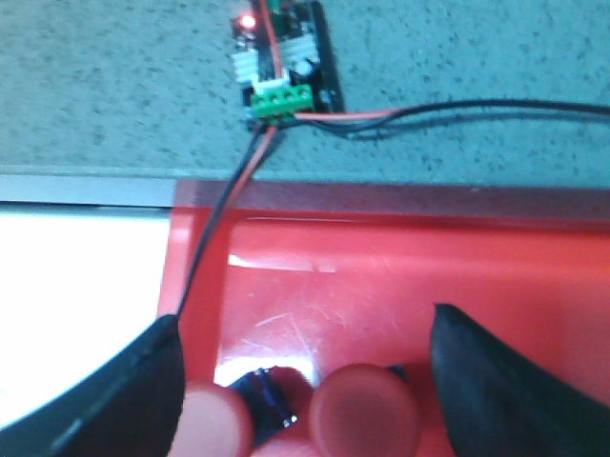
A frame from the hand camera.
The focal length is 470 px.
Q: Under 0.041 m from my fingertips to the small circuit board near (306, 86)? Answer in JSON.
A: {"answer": false}
